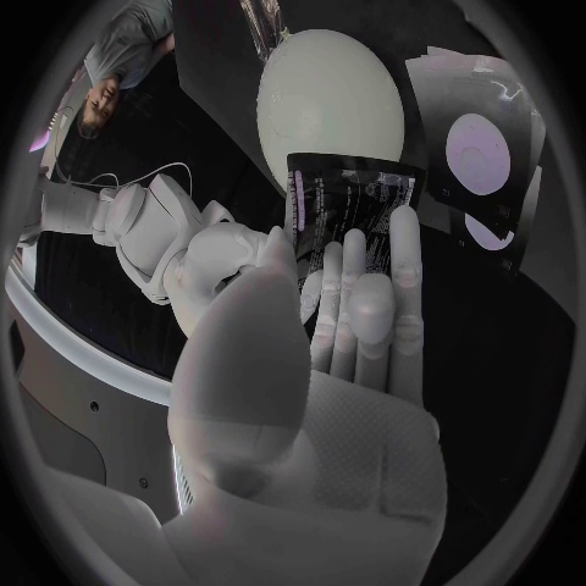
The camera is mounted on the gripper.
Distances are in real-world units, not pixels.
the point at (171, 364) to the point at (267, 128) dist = 1.56 meters.
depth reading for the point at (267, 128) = 0.13 meters.
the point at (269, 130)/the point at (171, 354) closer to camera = The point at (269, 130).
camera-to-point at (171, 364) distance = 1.14 meters.
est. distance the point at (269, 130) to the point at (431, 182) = 0.23 meters.
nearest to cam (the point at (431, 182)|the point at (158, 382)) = The point at (431, 182).
